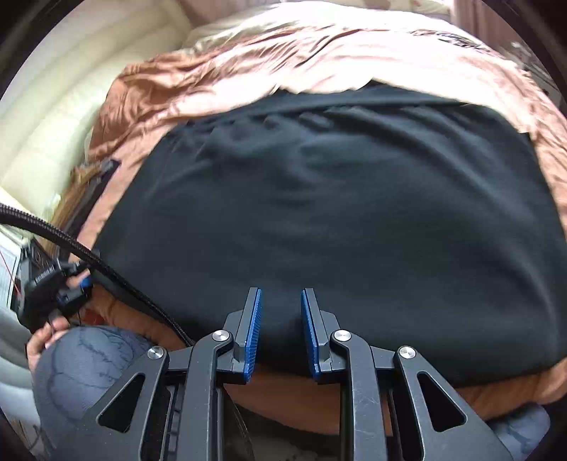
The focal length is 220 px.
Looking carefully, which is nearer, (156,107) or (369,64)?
(369,64)

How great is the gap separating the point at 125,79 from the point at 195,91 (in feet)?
1.344

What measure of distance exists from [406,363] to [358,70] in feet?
1.568

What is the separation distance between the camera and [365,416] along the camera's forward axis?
0.042 meters

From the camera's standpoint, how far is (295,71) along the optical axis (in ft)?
1.297

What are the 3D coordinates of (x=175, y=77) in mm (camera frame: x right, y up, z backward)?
(-380, 583, -578)

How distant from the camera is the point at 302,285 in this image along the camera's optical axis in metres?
0.154

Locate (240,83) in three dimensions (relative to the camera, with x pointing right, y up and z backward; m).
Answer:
(-0.101, 0.391, -0.451)

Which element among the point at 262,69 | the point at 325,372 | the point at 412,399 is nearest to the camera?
the point at 412,399

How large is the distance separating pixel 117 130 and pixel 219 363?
2.899 feet

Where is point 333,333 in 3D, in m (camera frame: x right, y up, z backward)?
(0.020, -0.035, -0.079)

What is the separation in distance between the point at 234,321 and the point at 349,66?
0.496 m

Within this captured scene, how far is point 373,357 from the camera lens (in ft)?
0.227

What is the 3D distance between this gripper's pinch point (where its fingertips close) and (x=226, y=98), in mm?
480

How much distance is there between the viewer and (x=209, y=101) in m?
0.443

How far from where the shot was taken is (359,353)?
0.067 metres

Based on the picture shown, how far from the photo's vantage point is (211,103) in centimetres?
43.4

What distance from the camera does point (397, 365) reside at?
61 millimetres

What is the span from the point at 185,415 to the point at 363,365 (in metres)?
0.055

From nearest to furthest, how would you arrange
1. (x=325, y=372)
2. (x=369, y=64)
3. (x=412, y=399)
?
(x=412, y=399) < (x=325, y=372) < (x=369, y=64)

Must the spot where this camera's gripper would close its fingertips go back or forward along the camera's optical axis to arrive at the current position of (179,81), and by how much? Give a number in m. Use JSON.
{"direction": "forward", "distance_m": 0.436}

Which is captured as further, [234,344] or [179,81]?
[179,81]

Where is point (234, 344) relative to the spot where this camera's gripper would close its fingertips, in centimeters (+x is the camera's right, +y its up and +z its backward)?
(-1.9, -0.2, 5.4)

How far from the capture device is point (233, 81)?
47.6 cm

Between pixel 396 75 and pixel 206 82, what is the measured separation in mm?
555

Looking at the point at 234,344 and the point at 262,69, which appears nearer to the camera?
the point at 234,344

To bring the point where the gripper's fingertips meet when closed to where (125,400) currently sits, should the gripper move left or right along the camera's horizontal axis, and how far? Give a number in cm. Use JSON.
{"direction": "left", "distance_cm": 5.0}
